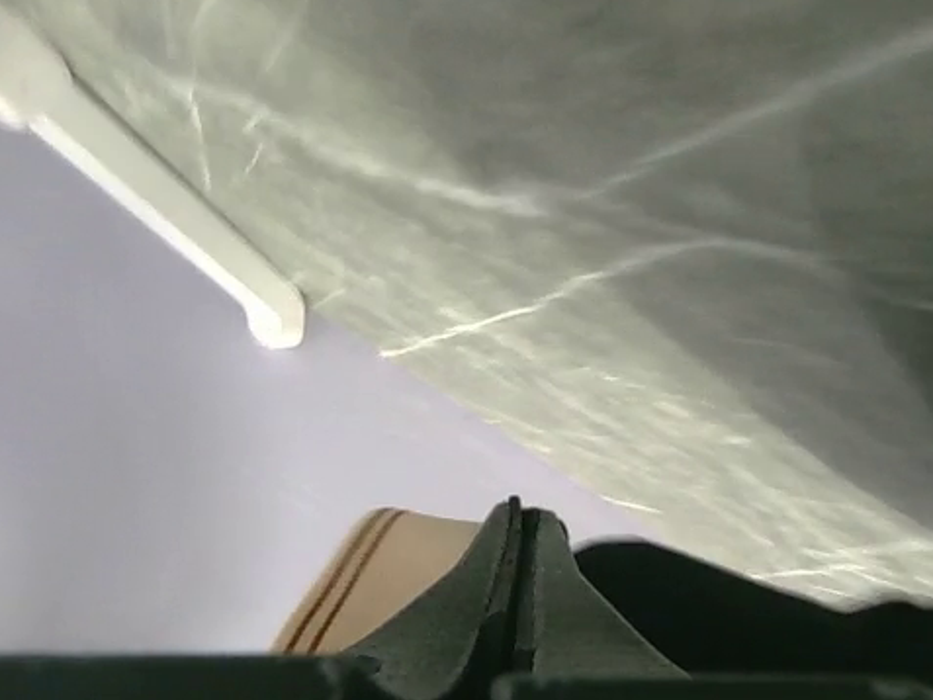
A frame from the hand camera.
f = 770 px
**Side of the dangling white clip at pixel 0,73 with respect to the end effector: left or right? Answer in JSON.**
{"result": "left"}

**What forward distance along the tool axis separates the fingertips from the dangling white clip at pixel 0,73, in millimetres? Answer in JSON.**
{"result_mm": 177}

